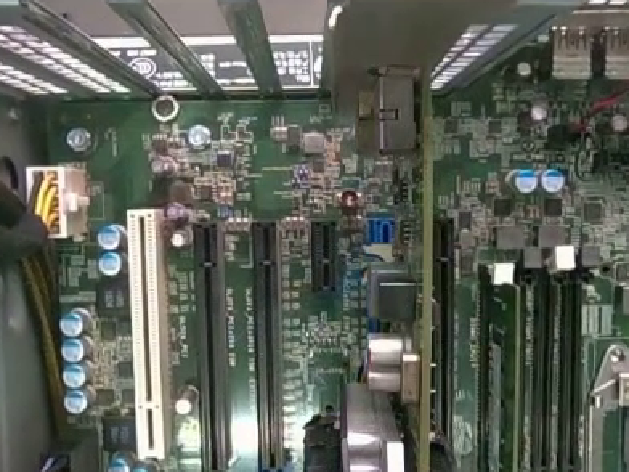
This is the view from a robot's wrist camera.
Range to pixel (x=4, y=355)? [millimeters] 201
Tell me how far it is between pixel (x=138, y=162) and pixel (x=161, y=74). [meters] 0.045
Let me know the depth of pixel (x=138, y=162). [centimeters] 22.5
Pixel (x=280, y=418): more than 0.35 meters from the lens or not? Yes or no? no
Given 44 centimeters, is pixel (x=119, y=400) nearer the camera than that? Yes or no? yes
